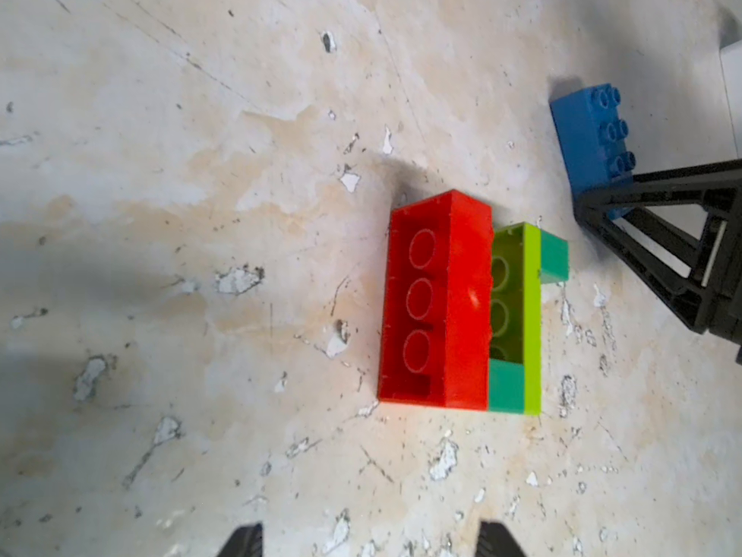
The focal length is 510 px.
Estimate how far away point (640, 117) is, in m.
0.342
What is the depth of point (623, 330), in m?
0.288
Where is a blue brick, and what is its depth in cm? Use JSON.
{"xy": [592, 131], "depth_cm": 25.8}
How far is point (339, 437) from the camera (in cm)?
16.1
